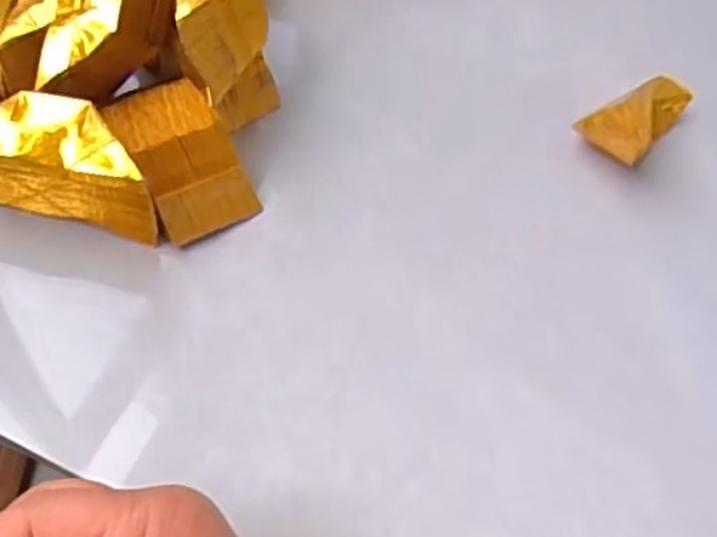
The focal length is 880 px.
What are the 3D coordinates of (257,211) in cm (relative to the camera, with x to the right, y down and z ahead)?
(-4.7, -2.5, 39.2)

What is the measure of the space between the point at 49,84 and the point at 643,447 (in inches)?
11.07

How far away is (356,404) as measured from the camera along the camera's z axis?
35.5 centimetres

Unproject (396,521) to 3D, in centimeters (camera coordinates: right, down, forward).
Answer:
(1.2, 9.4, 33.2)

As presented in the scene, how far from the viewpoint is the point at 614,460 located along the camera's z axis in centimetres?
36.0

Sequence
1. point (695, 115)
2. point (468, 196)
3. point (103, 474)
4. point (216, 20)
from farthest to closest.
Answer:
point (695, 115) > point (468, 196) > point (216, 20) > point (103, 474)

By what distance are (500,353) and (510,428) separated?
0.107 ft

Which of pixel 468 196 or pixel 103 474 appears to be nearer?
pixel 103 474

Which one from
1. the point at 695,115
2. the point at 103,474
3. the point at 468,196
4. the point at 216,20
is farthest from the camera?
the point at 695,115

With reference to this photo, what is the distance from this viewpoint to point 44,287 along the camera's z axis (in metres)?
0.361

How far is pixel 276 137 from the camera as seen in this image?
417mm

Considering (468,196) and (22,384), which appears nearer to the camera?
(22,384)

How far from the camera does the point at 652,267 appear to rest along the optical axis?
1.360 ft

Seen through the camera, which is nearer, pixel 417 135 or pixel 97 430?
pixel 97 430

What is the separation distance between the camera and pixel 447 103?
0.442m

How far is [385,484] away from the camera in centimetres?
34.0

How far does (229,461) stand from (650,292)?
0.198 meters

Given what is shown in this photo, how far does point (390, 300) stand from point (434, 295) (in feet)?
0.063

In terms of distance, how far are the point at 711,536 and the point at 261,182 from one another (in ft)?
0.749

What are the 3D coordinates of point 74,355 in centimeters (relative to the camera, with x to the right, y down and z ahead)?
(-11.7, 3.6, 34.8)

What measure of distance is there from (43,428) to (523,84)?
0.282m

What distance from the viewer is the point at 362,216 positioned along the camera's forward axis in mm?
400

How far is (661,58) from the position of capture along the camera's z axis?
476 millimetres
